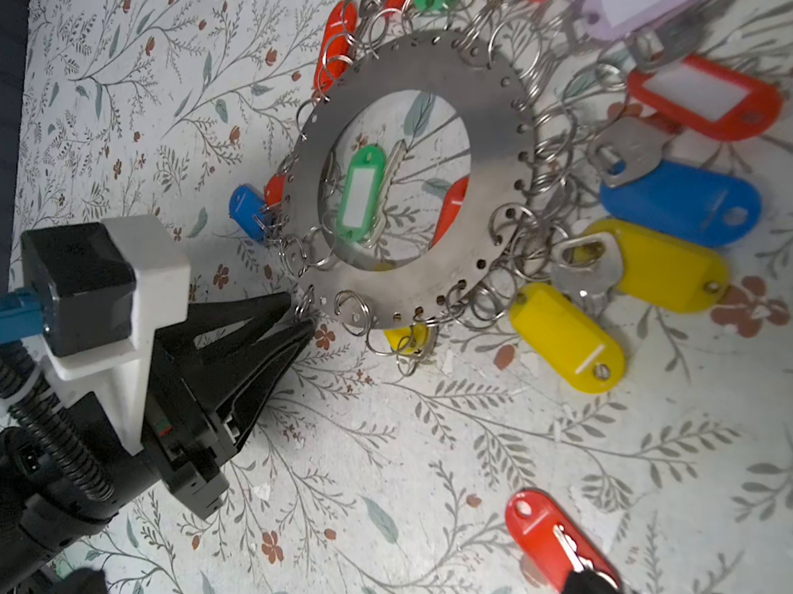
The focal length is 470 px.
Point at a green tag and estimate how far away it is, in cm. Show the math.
Location: (356, 215)
Opposite edges: (352, 242), (369, 145)
Apparent span = √((369 - 352)² + (242 - 145)²) = 98 px
True span ≈ 5.0 cm
Depth = focal length · true span / apparent span = 470 · 5.0 / 98 = 24.0 cm
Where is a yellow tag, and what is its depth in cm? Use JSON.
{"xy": [556, 328], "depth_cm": 18.2}
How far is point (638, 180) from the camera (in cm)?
17.0
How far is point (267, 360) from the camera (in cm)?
24.4
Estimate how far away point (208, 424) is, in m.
0.211
